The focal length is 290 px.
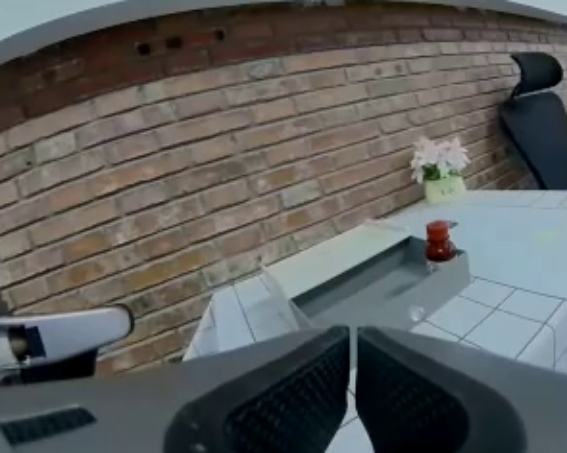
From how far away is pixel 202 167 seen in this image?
71.6 centimetres

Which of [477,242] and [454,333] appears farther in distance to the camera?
[477,242]

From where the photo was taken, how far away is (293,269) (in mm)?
491

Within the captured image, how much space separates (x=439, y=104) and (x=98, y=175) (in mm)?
1056

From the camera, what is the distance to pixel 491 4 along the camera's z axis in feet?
2.580

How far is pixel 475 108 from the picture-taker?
91.0 cm

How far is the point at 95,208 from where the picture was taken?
2.189ft

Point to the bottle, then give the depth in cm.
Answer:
[443,242], 36.4 cm

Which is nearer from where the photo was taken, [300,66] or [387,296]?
[387,296]

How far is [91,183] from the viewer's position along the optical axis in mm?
658

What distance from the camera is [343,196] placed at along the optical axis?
32.08 inches

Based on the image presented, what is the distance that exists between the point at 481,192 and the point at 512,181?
503 mm

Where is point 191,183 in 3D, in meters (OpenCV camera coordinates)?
(-0.228, -0.102, 0.714)

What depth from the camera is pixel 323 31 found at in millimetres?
739

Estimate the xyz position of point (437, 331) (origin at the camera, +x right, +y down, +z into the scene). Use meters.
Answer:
(0.185, 0.136, 0.323)

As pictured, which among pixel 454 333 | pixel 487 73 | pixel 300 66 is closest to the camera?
pixel 454 333

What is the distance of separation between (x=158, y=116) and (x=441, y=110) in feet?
2.941

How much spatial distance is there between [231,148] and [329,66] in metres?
0.374
